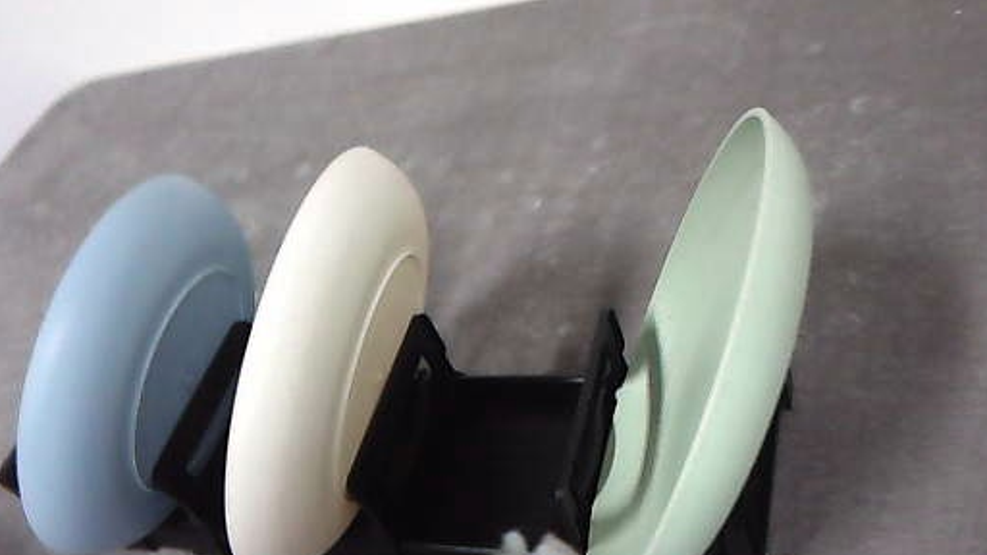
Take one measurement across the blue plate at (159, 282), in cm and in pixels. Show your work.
Actual span: about 17.9 cm
Opposite edges: (52, 547), (201, 187)
Span in the image = sqrt((201 - 52)^2 + (547 - 187)^2) = 390 px
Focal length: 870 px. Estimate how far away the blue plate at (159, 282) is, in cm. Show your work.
Depth = focal length * actual span / span in the image = 870 * 17.9 / 390 = 39.9 cm
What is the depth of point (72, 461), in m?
0.367
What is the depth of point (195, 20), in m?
0.858
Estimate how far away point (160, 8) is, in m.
0.857
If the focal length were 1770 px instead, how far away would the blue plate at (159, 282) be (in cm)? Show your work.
Depth = focal length * actual span / span in the image = 1770 * 17.9 / 390 = 81.2 cm
